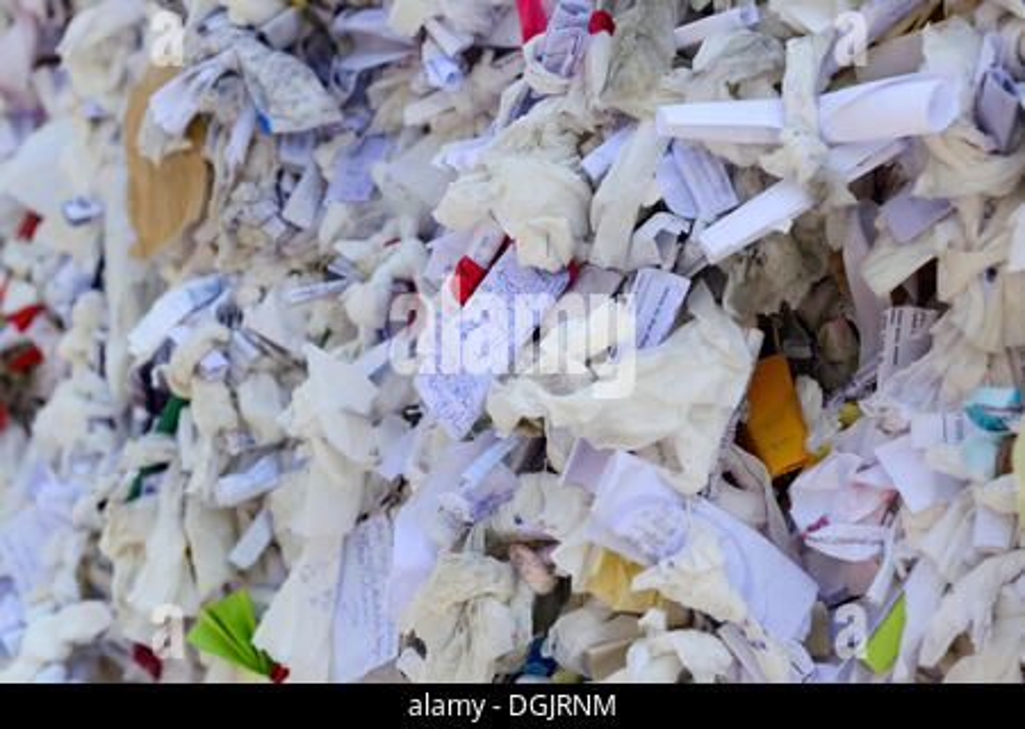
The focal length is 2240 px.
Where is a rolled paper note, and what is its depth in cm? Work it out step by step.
Pixel: (834, 112)
Endpoints: (657, 126), (957, 101)
Size in the image = sqrt((957 - 657)**2 + (126 - 101)**2) = 301 px
Physical size ~ 13.2 cm
Depth = focal length * physical size / size in the image = 2240 * 13.2 / 301 = 98.2 cm
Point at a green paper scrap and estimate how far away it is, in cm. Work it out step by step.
Pixel: (231, 634)
Endpoints: (206, 607), (269, 675)
Size in the image = sqrt((269 - 206)**2 + (675 - 607)**2) = 93 px
Physical size ~ 5.0 cm
Depth = focal length * physical size / size in the image = 2240 * 5.0 / 93 = 120.4 cm
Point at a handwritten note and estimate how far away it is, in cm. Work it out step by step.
Pixel: (365, 602)
Endpoints: (358, 677), (374, 518)
Size in the image = sqrt((374 - 358)**2 + (677 - 518)**2) = 160 px
Physical size ~ 8.4 cm
Depth = focal length * physical size / size in the image = 2240 * 8.4 / 160 = 117.6 cm
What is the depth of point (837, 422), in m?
1.044
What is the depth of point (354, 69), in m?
1.256
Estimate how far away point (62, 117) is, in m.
1.460
